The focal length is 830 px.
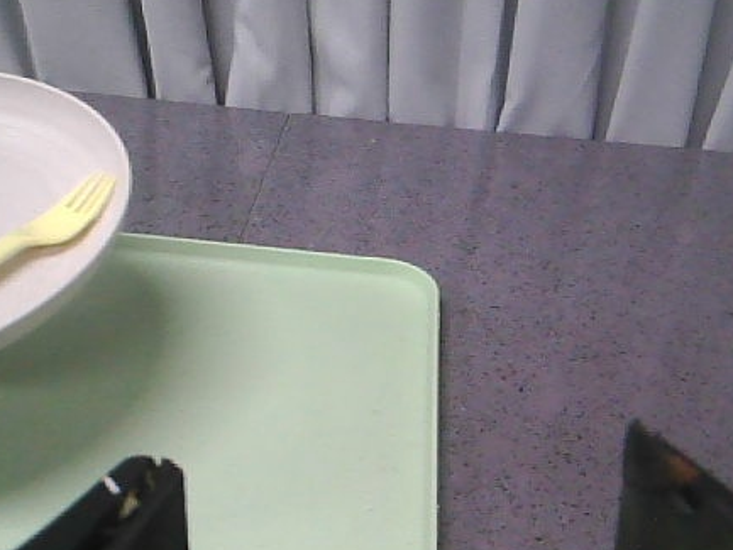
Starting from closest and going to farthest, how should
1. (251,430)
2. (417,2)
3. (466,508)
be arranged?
(466,508), (251,430), (417,2)

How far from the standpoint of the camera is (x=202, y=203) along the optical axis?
617mm

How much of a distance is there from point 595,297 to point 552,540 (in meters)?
0.21

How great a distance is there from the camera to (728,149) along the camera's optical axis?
0.75m

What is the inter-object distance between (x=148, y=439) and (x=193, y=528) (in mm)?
61

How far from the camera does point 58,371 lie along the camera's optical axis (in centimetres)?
44.8

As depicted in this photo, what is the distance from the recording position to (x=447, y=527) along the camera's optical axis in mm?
381

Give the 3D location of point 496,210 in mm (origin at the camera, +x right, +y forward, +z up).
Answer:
(99, 634, 49)

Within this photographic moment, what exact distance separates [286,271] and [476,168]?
0.739ft

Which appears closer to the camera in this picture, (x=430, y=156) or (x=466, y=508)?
(x=466, y=508)

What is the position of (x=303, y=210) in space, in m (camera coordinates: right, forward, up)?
(-0.046, 0.617, 0.048)

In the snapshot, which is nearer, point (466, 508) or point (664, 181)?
point (466, 508)

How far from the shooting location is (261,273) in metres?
0.54

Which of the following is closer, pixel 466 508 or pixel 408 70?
pixel 466 508

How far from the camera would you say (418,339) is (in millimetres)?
492

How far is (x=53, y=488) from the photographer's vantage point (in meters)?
0.38

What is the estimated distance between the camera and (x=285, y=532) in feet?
1.22

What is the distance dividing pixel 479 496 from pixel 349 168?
348mm

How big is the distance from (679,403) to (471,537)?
0.523ft

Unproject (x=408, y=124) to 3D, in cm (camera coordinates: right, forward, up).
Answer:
(3.9, 76.0, 13.7)

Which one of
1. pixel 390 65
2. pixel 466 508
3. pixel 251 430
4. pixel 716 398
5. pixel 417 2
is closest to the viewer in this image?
pixel 466 508

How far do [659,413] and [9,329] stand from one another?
1.076ft

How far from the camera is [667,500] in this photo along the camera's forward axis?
0.10m
